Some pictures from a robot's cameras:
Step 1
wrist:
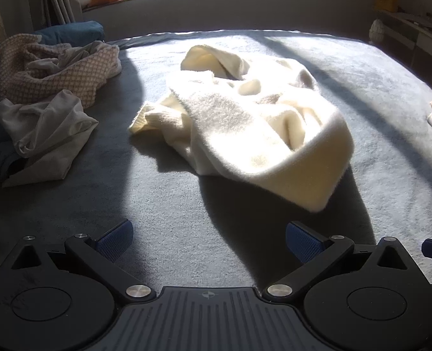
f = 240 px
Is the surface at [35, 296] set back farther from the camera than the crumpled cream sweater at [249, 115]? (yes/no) no
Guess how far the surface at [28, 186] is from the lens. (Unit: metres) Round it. 0.35 m
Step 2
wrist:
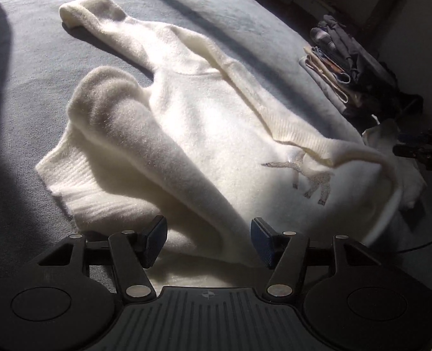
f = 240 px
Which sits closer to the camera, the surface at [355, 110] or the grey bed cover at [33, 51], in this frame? the grey bed cover at [33, 51]
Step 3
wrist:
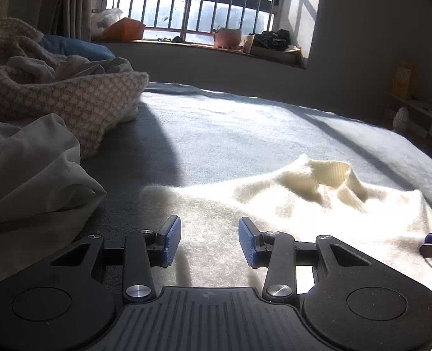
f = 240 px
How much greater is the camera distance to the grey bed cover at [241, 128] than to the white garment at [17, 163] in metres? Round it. 0.34 m
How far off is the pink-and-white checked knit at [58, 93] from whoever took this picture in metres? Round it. 0.24 m
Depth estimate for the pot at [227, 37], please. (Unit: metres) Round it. 1.61 m
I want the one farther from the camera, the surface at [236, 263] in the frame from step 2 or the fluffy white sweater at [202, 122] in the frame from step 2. the fluffy white sweater at [202, 122] in the frame from step 2
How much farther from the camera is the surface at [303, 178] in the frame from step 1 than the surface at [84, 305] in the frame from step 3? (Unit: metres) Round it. 0.16 m
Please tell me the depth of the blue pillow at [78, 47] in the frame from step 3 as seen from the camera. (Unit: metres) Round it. 0.52 m
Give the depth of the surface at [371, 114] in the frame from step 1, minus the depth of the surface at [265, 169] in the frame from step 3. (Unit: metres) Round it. 0.09 m
